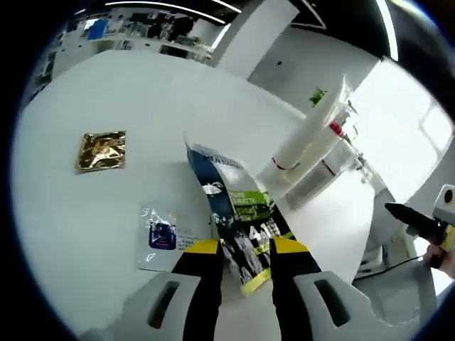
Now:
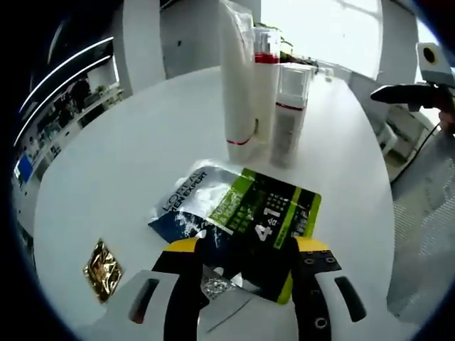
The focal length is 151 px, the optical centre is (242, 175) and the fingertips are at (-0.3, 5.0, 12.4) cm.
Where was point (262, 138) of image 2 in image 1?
[290, 178]
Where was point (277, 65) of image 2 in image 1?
[339, 138]
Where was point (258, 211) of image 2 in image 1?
[258, 220]
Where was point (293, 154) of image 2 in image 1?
[305, 203]
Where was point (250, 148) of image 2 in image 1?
[280, 177]
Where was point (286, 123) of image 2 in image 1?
[318, 177]
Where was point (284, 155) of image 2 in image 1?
[300, 196]
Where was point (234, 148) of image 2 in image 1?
[272, 167]
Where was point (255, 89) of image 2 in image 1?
[315, 142]
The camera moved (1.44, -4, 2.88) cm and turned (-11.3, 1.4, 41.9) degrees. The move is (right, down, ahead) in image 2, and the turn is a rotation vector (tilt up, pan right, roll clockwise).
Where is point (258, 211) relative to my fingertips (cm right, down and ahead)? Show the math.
Match in image 1: (258, 220)
Lens distortion: small
With the camera's turn undone = (258, 220) rotated by (11.3, -1.4, -41.9) degrees = (269, 171)
Shift in y = 171 - 211 = -40 px
Pixels from centre = 171 - 175 = -4 px
Depth = (focal length * move down - pixels from centre * move ahead) / shift = (151 * (-4) - (-4) * 2.88) / (-40) = (-604 - (-11.52)) / (-40) = -592.48 / (-40) = 14.8 cm
Right of the camera = (x - centre x) * depth / focal length = (258 - 242) * 14.8 / 151 = 1.6 cm
Down from the camera = (y - centre y) * depth / focal length = (211 - 175) * 14.8 / 151 = 3.5 cm
Offset = (right, down, depth) - fingertips = (1.6, 3.5, 14.8) - (-0.3, 5.0, 12.4) = (1.9, -1.5, 2.4) cm
Would closing now pinch that exact spot? no
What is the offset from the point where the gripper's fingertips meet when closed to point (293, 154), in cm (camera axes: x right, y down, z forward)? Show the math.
Match in image 1: (305, 203)
Lens distortion: small
With the camera's turn undone = (305, 203) rotated by (11.3, -1.4, -41.9) degrees = (294, 128)
Shift in y = 128 - 154 = -26 px
Pixels from centre = 128 - 175 = -47 px
Depth = (focal length * move down - pixels from centre * move ahead) / shift = (151 * (-4) - (-47) * 2.88) / (-26) = (-604 - (-135.36)) / (-26) = -468.64 / (-26) = 18.0 cm
Right of the camera ≈ 6.4 cm
Down from the camera ≈ -2.6 cm
Offset = (right, down, depth) - fingertips = (6.4, -2.6, 18.0) - (-0.3, 5.0, 12.4) = (6.7, -7.6, 5.6) cm
Would closing now pinch that exact spot? no
